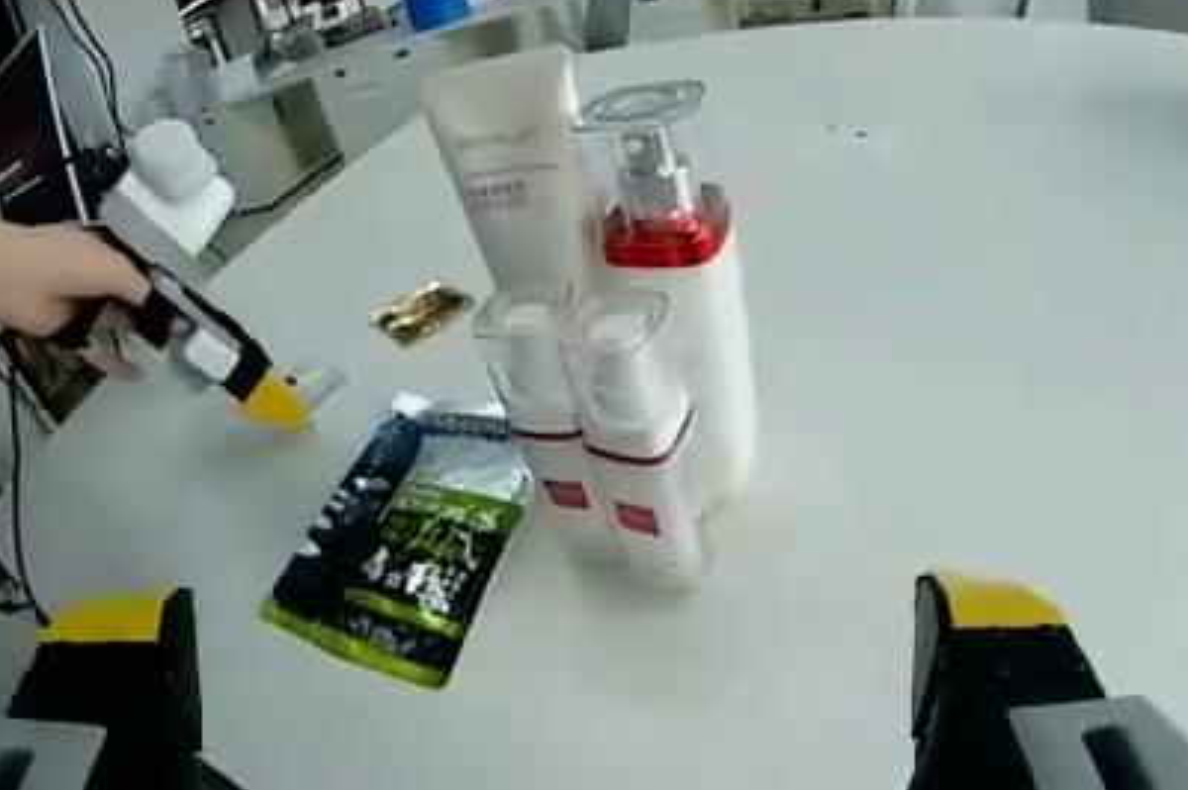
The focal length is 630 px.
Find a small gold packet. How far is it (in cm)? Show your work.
Location: (423, 313)
Opposite edges: (388, 331), (460, 291)
Size in pixels = sqrt((460 - 388)^2 + (331 - 291)^2) = 82 px
Physical size ≈ 6.2 cm
Depth = focal length * physical size / size in pixels = 630 * 6.2 / 82 = 47.6 cm
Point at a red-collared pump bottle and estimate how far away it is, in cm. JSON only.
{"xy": [666, 224], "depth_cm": 18.6}
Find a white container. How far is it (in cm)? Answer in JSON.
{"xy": [503, 114], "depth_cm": 19.6}
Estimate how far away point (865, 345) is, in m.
0.294
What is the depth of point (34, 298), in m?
0.246
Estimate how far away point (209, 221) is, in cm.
32.0
